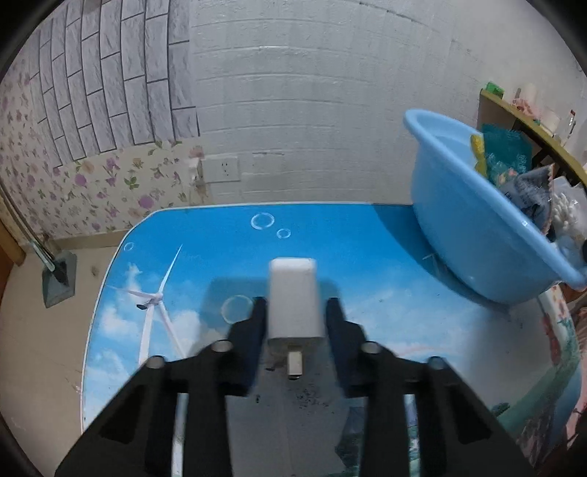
Can you estimate how far the white charger block near (295, 301) is from point (362, 126)? I need it in cm. Just the number.
62.1

the white charger block near (295, 301) or point (318, 193) nearer to camera
white charger block near (295, 301)

distance the blue basin near (473, 239) and point (185, 83)
I need it in cm. Just the number.
62.5

In terms of distance to the camera, which is greater: point (185, 83) or the blue basin near (473, 239)?
point (185, 83)

Can you see whether point (163, 281) or point (376, 195) is farther from the camera?
point (376, 195)

